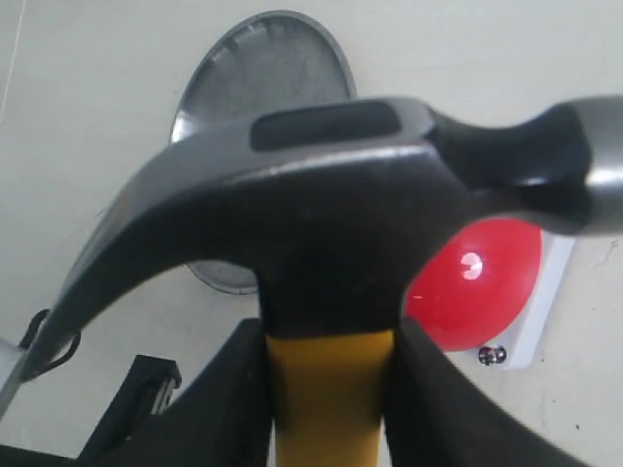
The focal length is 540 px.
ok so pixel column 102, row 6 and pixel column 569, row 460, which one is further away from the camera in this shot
pixel column 102, row 6
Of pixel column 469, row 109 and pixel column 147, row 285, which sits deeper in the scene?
pixel column 147, row 285
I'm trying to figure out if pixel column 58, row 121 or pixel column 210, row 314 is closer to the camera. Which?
pixel column 210, row 314
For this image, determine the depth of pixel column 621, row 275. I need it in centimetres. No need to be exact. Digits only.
23
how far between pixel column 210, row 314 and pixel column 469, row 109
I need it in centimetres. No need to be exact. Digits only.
25
